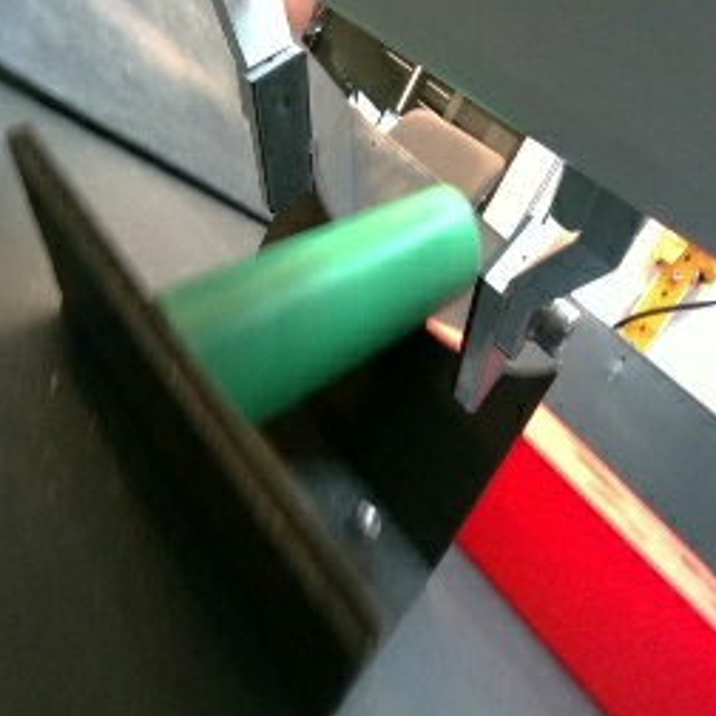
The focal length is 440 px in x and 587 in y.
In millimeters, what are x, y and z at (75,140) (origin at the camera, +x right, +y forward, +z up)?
(-162, 249, 94)

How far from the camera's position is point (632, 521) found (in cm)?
23.1

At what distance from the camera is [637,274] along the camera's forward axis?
1.944 feet

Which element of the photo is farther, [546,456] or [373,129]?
[373,129]

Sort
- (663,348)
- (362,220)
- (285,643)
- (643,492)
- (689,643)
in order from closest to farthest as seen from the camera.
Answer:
(285,643)
(362,220)
(689,643)
(643,492)
(663,348)

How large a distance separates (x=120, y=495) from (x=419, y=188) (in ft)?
1.914

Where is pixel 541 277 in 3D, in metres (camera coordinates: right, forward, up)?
(0.041, 0.100, 0.014)

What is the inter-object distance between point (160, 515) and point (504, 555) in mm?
151

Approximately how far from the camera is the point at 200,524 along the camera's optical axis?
0.336ft

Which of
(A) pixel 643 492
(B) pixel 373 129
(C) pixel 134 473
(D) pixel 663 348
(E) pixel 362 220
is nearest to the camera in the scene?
(C) pixel 134 473

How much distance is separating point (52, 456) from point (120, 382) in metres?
0.020

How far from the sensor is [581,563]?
0.186m

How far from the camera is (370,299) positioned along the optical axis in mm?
123

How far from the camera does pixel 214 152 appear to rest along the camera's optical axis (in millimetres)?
377

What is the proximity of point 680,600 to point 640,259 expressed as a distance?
52.0cm

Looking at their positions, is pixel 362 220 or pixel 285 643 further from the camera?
pixel 362 220

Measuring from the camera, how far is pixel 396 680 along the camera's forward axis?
4.67 inches

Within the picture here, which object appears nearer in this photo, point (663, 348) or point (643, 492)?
point (643, 492)

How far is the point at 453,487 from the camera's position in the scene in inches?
6.12

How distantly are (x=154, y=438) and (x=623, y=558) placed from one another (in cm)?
18.0

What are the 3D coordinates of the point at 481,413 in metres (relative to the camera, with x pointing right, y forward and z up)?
(0.042, 0.151, -0.014)

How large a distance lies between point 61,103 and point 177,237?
0.098 m

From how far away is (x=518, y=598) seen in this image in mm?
195
